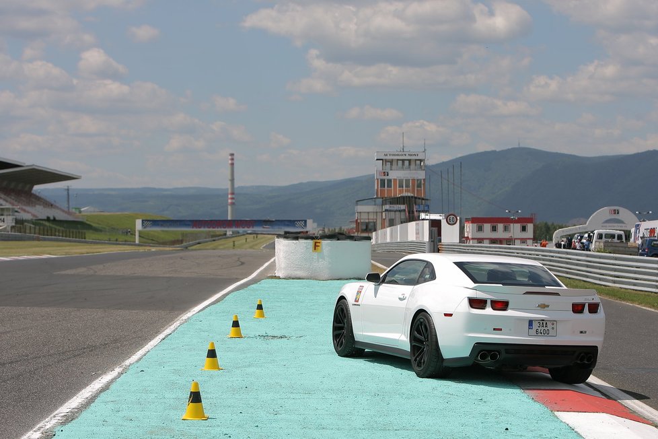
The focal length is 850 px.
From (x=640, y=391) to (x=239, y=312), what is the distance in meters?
8.18

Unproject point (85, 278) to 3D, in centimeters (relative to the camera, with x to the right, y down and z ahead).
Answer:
(-712, 172, 2484)

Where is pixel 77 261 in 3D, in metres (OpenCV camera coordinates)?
(-10.80, 1.80, 36.38)

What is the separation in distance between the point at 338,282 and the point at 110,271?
8926 millimetres

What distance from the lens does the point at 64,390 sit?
784 centimetres

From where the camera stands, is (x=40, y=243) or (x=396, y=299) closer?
(x=396, y=299)

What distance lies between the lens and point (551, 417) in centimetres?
671

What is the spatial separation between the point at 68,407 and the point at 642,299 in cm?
1565

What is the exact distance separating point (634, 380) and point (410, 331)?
2.49 metres

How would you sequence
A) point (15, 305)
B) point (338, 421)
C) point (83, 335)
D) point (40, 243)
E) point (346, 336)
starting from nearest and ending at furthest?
point (338, 421)
point (346, 336)
point (83, 335)
point (15, 305)
point (40, 243)

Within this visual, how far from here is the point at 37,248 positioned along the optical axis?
195ft

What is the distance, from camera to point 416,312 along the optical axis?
28.8 ft

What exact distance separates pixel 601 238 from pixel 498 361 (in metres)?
53.5

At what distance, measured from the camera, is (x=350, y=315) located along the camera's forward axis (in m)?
10.1

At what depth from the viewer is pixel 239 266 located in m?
34.6

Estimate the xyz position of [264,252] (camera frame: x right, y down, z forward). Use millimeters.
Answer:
(-4400, 2257, 57500)

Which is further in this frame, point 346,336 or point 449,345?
point 346,336

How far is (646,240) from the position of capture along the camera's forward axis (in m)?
45.1

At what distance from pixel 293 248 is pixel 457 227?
1309 inches

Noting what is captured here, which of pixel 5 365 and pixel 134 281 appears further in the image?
pixel 134 281

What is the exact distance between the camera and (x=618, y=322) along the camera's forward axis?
49.7ft

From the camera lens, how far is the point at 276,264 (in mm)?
25766

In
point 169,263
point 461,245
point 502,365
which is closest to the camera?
point 502,365
